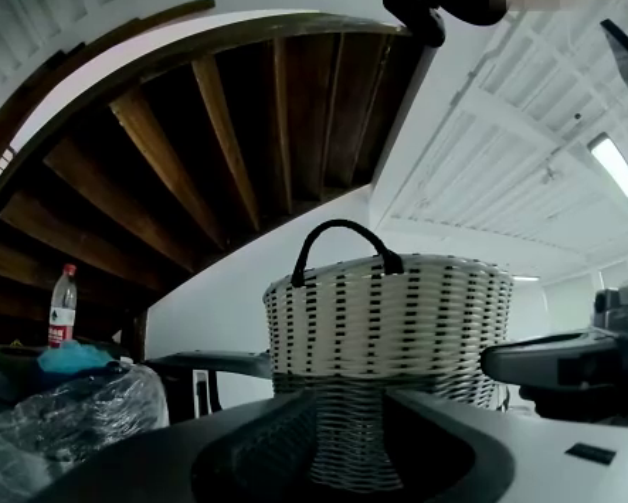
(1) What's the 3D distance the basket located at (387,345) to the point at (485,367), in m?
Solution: 0.099 metres.
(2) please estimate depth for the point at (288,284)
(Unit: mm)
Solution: 292 millimetres.
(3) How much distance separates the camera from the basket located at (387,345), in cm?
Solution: 19.9 centimetres.
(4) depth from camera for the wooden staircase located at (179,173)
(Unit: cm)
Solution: 96.2 centimetres.
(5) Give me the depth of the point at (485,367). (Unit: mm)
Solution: 120 millimetres.
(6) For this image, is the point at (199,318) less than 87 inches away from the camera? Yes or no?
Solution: Yes.
